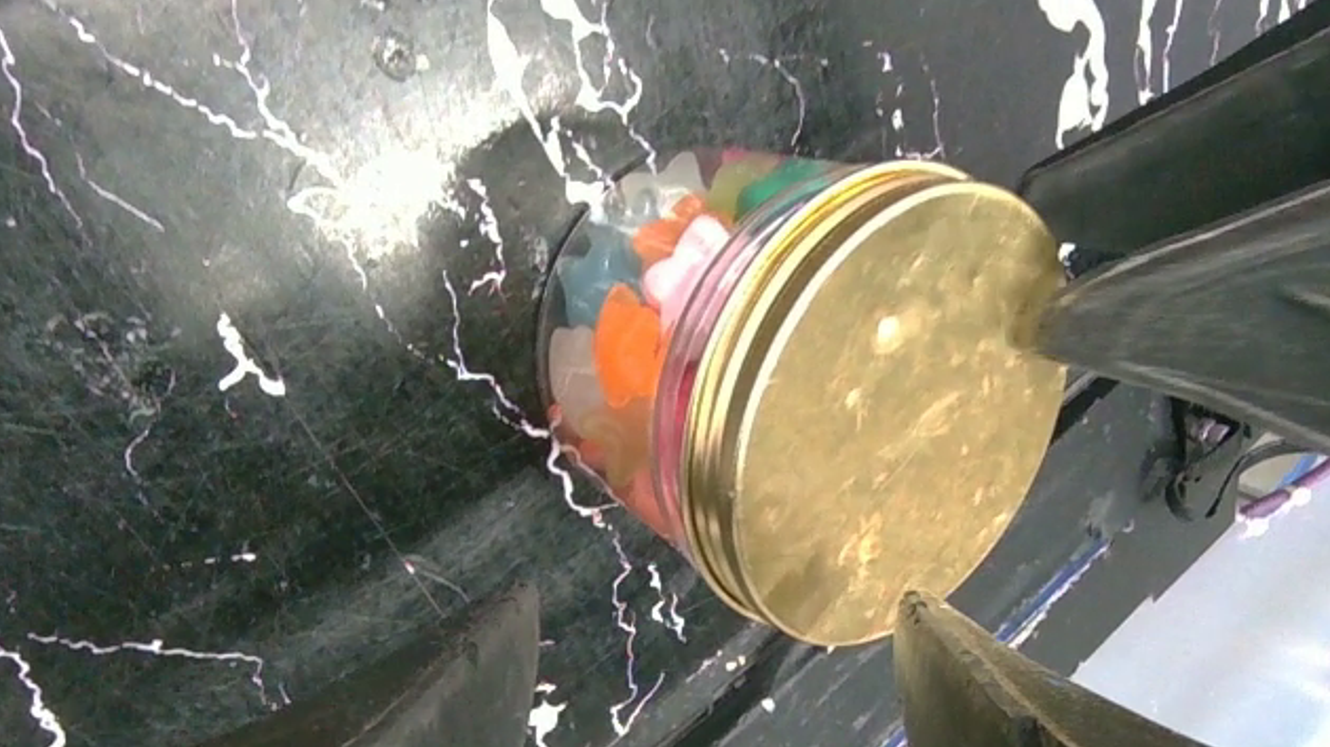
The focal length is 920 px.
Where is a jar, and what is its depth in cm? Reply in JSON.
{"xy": [801, 404], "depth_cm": 13.6}
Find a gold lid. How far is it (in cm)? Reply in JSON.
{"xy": [870, 414], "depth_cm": 14.6}
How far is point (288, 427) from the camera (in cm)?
16.0
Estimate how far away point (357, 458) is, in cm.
17.0
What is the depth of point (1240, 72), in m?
0.16
